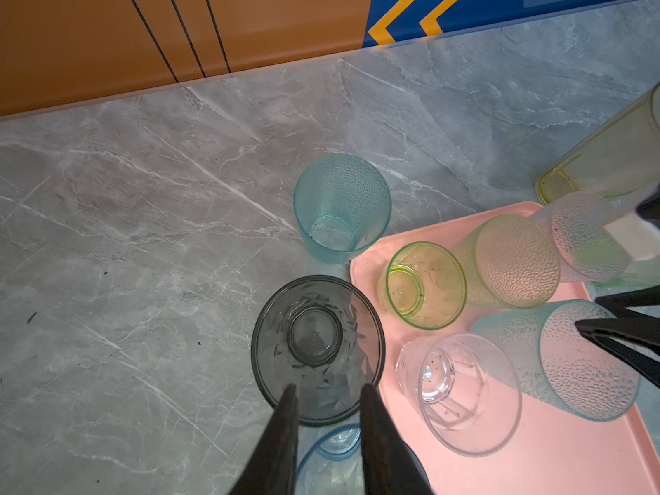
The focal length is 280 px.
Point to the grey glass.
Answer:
(317, 349)

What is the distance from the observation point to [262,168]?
1.131 feet

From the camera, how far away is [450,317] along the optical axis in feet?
0.802

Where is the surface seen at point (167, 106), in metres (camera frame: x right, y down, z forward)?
(-0.207, -0.169, 0.354)

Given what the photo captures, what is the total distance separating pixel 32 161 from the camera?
32.5cm

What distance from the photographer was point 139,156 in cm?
33.6

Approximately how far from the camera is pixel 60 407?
0.274 metres

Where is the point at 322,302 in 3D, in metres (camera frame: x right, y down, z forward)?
(-0.005, 0.034, 0.185)

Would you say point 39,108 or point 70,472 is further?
point 39,108

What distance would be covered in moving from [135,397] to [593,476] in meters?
0.481

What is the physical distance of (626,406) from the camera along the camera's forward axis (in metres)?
0.198

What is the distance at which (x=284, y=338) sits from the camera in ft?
0.589

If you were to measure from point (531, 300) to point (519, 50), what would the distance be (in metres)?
0.396

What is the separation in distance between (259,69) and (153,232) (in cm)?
24.2

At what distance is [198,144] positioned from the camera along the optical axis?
345 millimetres

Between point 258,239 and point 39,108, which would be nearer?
point 258,239

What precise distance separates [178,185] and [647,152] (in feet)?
1.538

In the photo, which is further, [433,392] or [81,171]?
[81,171]
